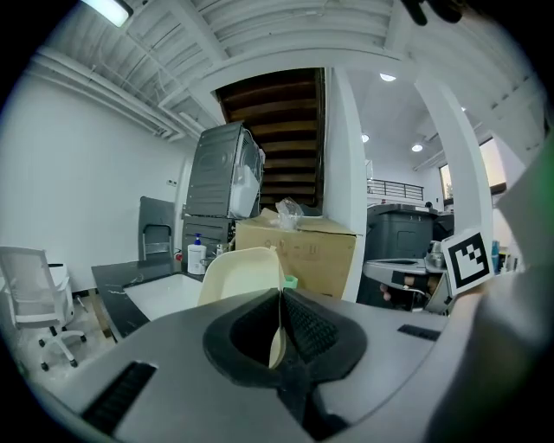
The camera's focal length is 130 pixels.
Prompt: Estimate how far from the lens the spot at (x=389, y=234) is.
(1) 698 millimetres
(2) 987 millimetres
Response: 1

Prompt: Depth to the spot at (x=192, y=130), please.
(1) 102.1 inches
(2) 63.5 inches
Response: 2

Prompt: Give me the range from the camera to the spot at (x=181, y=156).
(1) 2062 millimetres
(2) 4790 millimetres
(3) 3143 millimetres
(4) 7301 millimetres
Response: 1

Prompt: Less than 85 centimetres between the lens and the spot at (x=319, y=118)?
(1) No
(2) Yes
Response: 1

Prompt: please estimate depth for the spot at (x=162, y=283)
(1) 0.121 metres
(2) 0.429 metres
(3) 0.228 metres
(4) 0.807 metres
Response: 2

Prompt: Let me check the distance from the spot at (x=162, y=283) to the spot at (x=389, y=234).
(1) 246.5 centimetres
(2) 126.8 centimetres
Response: 2

